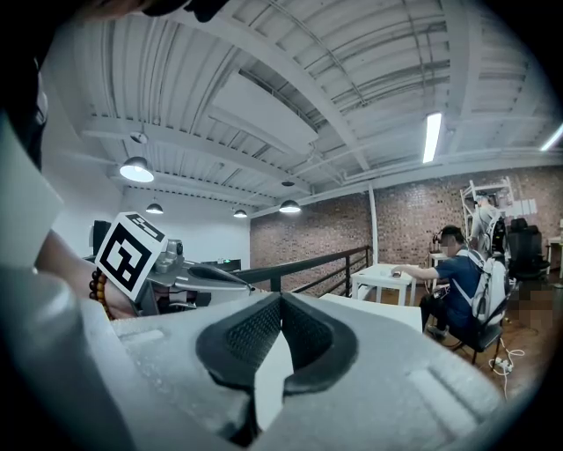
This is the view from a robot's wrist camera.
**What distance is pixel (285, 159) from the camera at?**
Approximately 267.6 centimeters.

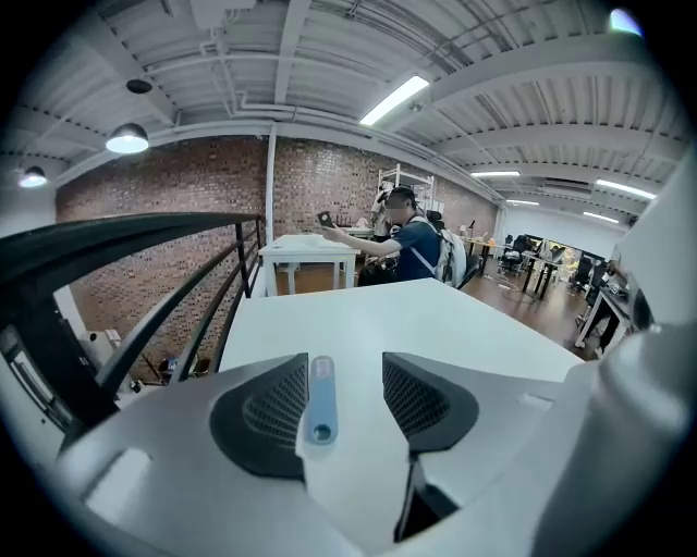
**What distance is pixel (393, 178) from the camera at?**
Approximately 285.4 centimeters.

